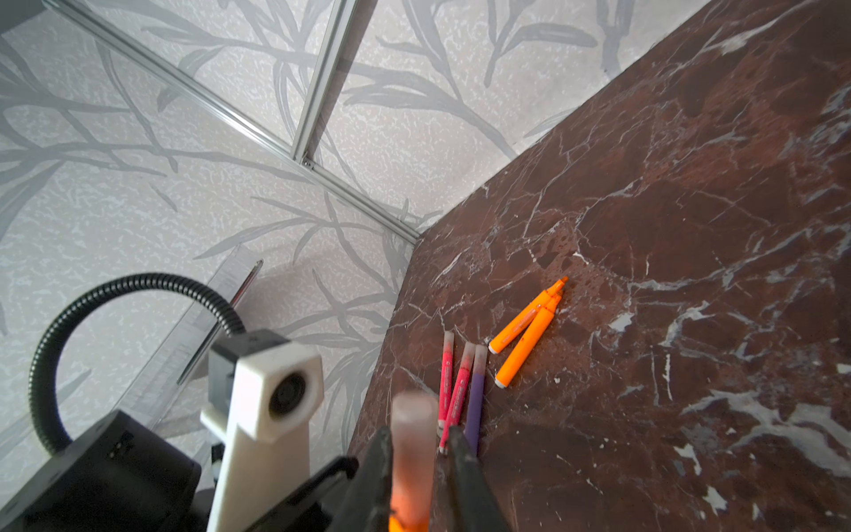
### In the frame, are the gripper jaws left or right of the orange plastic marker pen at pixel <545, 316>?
left

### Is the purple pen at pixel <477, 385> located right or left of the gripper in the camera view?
right

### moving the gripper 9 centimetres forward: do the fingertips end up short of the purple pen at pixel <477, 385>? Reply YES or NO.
YES

